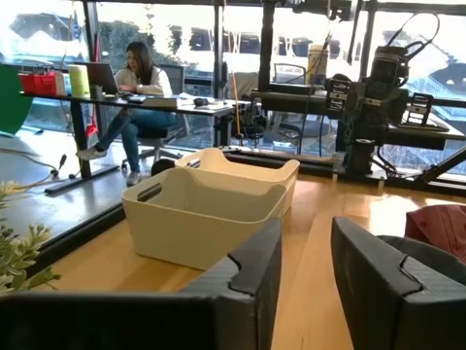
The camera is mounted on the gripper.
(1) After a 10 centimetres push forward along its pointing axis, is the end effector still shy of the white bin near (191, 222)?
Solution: yes
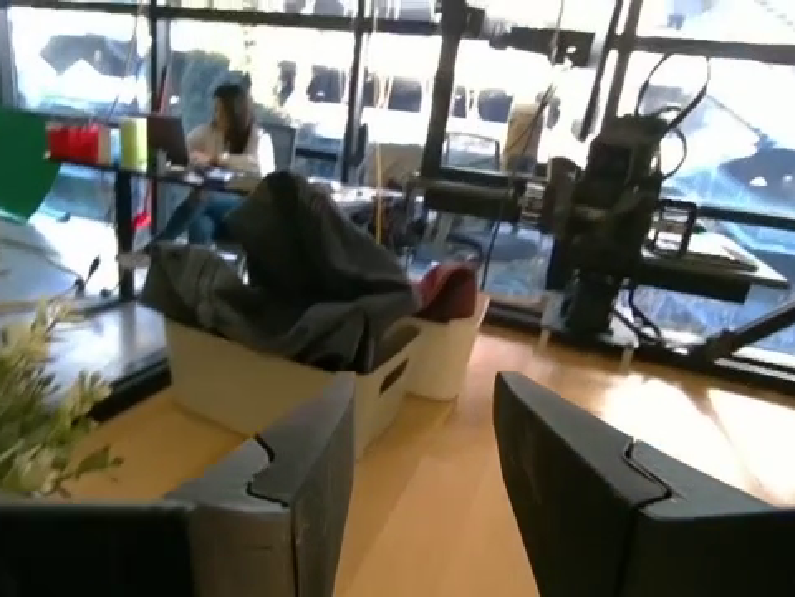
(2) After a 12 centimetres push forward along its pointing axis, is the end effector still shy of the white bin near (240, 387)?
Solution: yes
